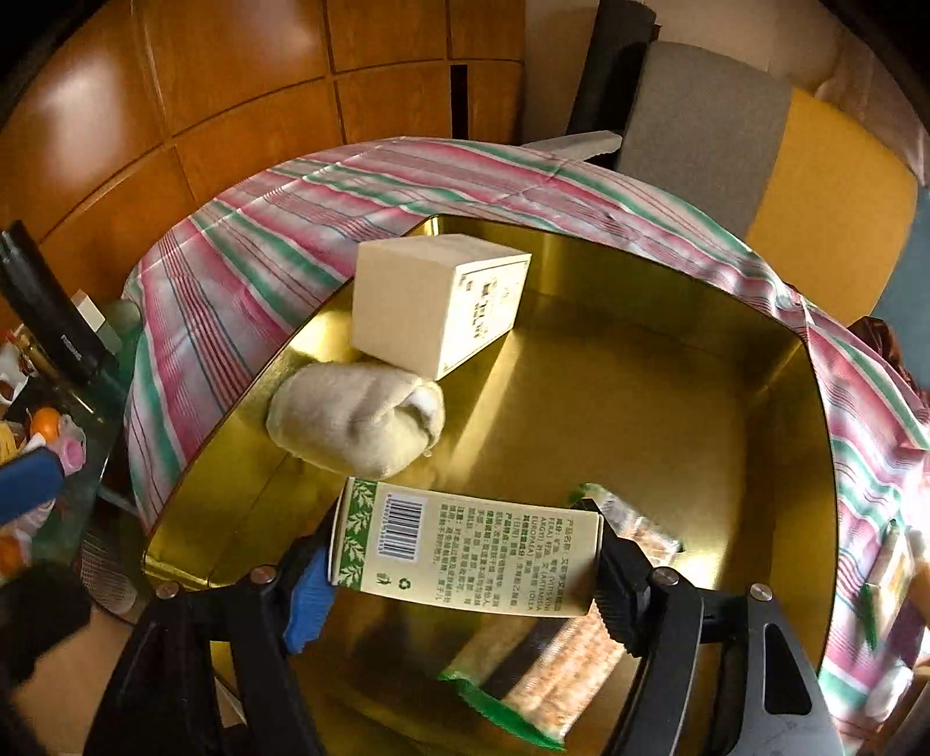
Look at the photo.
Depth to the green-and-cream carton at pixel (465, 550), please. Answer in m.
roughly 0.091 m
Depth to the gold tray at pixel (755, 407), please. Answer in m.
roughly 0.183 m
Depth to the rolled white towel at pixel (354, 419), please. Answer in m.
roughly 0.135 m
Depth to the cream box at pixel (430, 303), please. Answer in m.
roughly 0.134 m
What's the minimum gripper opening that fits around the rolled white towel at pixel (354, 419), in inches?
roughly 2.0 in
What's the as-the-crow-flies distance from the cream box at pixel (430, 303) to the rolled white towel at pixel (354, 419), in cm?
roughly 5.4 cm
